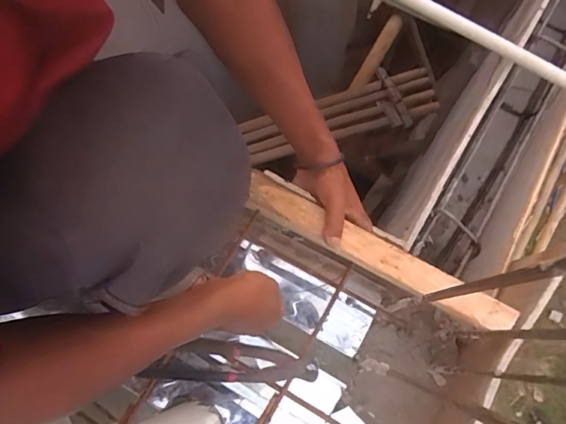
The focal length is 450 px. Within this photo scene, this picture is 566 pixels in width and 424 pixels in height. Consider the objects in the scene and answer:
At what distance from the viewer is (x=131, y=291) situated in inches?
10.12

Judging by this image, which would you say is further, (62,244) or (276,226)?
(276,226)

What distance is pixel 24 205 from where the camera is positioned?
0.228 m

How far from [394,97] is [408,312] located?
2057 mm

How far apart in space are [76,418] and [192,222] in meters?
0.451

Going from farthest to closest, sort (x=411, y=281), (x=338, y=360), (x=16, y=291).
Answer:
(x=338, y=360) > (x=411, y=281) > (x=16, y=291)

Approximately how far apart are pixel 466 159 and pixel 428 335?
29.9 centimetres

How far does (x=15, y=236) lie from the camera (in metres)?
0.242

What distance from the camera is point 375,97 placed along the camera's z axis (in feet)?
8.251

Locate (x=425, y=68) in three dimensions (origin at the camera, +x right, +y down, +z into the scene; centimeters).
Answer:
(83.1, -83.6, 265.7)

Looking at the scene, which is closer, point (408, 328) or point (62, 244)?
point (62, 244)

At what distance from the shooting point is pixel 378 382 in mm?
593

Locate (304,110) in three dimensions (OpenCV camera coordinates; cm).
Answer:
(2.4, -11.4, 51.0)

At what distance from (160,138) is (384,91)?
244.0 cm

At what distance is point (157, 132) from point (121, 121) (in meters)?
0.018

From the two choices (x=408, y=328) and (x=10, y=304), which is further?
(x=408, y=328)

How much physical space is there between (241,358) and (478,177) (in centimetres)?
59.9

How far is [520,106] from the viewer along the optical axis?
1010mm

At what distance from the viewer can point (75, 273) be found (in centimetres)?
26.0

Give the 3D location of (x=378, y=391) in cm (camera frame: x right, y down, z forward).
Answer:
(12.4, 23.5, 58.9)

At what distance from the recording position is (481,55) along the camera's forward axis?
212.2 cm

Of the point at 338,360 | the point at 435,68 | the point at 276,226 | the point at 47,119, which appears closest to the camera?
the point at 47,119

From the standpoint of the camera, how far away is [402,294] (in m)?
0.615
